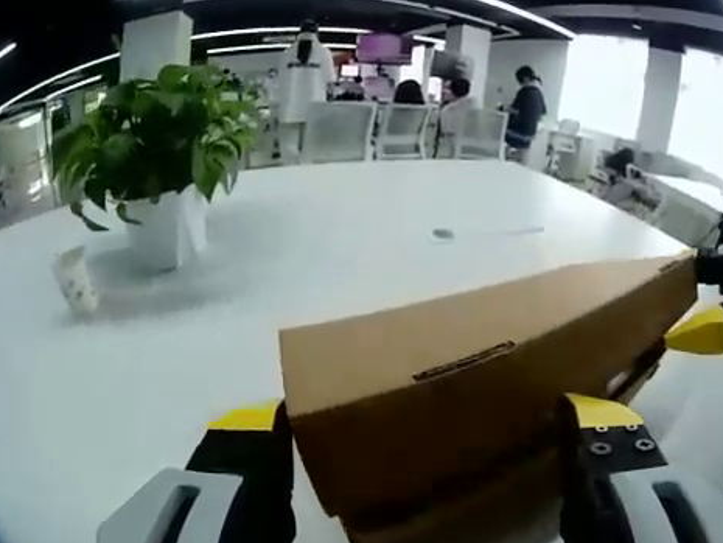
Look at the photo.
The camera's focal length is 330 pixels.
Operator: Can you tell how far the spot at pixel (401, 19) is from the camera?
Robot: 5.37 m
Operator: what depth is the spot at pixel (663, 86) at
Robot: 2.75 m
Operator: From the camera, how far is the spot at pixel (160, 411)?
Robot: 0.26 m
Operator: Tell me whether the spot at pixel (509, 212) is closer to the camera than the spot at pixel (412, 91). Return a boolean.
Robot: True
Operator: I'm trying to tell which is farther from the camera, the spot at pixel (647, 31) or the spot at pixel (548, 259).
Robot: The spot at pixel (647, 31)
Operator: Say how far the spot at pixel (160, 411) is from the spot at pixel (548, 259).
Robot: 0.61 m
